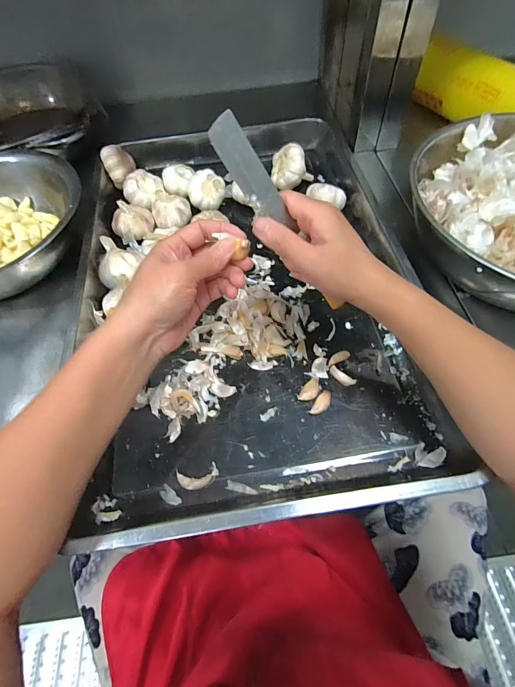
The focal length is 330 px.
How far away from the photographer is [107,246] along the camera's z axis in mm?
419

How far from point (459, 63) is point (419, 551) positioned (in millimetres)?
814

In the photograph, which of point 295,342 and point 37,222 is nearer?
point 295,342

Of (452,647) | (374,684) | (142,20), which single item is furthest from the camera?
(142,20)

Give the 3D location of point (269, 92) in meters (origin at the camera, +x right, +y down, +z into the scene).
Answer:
(0.031, -0.681, 0.895)

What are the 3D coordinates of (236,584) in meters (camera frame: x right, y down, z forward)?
(-0.034, 0.393, 0.539)

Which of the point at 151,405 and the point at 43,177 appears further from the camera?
the point at 43,177

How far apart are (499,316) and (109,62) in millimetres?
1256

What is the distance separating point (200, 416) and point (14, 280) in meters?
0.297

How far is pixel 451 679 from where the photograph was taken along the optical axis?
0.833 ft

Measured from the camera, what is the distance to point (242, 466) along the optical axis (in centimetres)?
32.2

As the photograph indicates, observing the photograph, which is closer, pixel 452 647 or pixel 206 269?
pixel 206 269

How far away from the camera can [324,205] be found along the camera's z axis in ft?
0.877

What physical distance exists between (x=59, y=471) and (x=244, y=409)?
0.179m

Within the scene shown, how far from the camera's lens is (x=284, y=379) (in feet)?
1.210

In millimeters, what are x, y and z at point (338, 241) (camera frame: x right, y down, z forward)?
(64, -81, 261)

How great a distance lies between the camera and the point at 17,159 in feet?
1.525

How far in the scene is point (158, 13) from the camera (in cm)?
93.6

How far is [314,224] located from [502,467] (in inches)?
9.42

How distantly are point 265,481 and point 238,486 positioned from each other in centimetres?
2.6

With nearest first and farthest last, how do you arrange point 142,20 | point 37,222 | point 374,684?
point 374,684 < point 37,222 < point 142,20

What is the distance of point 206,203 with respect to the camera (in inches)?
19.64

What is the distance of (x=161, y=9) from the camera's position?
0.933m
